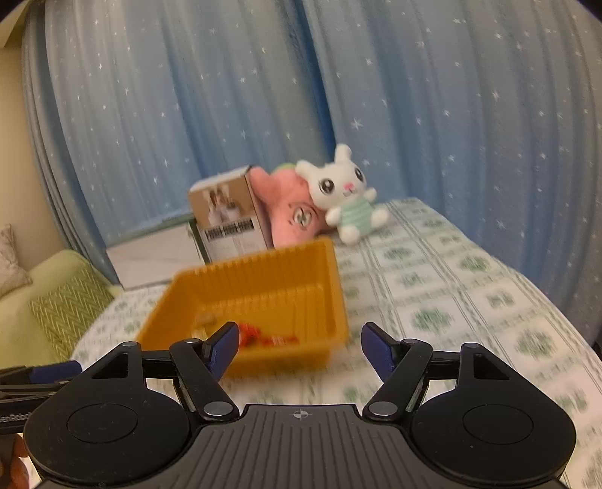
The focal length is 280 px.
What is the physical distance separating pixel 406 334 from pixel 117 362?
29.9cm

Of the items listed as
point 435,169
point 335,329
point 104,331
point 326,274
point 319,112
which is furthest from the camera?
point 435,169

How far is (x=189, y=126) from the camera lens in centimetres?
82.0

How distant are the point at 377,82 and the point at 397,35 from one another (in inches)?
6.81

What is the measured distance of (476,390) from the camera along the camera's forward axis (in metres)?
0.057

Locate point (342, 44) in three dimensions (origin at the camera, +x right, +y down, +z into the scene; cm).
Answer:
(10.2, -52.1, 52.8)

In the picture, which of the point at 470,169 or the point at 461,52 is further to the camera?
the point at 470,169

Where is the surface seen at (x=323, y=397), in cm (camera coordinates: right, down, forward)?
(2.4, 13.8, 25.9)

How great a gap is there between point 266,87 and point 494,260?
2.196 ft

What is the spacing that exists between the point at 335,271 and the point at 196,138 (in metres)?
0.766

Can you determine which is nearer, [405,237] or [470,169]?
[405,237]

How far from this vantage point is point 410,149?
26.28 inches

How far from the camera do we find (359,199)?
51.9 cm

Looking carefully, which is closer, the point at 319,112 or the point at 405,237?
the point at 405,237

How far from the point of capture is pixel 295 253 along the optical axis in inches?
16.56

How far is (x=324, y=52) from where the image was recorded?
54.8 centimetres

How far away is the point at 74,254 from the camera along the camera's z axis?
3.758 ft

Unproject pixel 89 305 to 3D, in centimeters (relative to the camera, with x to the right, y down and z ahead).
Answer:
(-94.9, 20.3, 100.0)

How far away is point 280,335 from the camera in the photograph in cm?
35.6

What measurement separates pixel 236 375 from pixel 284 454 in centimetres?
28.8

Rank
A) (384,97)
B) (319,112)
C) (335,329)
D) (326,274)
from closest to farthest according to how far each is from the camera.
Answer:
(335,329)
(326,274)
(384,97)
(319,112)

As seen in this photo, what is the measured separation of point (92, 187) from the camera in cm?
103.8

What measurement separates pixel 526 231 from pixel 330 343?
774mm
